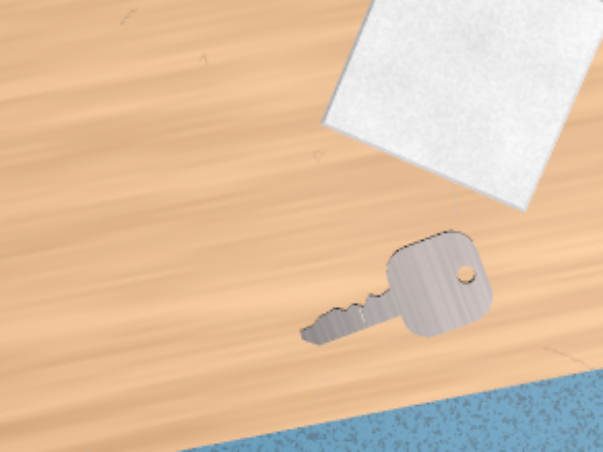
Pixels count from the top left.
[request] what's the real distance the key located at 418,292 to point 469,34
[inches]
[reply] 2.6 inches
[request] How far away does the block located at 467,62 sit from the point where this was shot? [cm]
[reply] 19.6 centimetres
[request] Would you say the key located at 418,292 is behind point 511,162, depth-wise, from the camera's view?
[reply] yes
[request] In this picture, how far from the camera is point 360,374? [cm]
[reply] 24.4 centimetres
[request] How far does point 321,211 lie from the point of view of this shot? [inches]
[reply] 9.5 inches
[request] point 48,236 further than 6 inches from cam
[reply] yes
